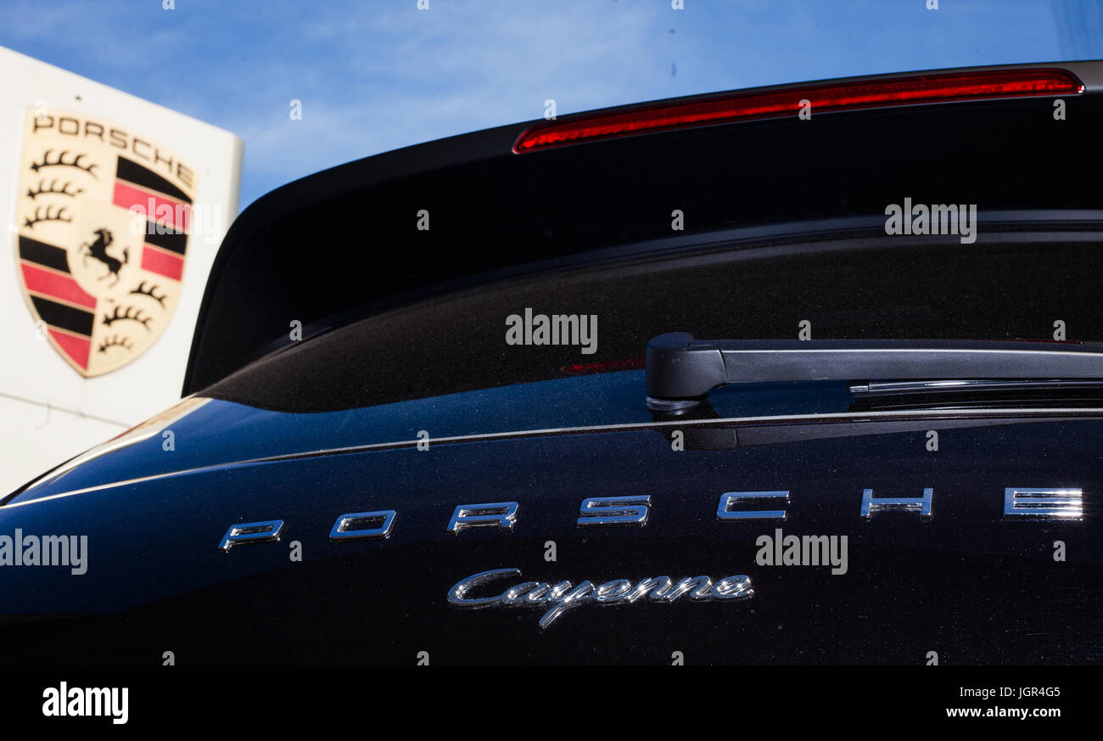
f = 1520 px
What distance is the cayenne badge at x=591, y=591 from the camera at? Roughly is fine.
0.80 metres

What's the camera's distance to the red brake light strip? Roughly is fine.
1.13 metres

What is the longest measurement of the red brake light strip? Roughly is fine.
0.42 metres

Which object is bigger overall: the chrome porsche lettering at x=642, y=513 or the cayenne badge at x=591, y=591?
the chrome porsche lettering

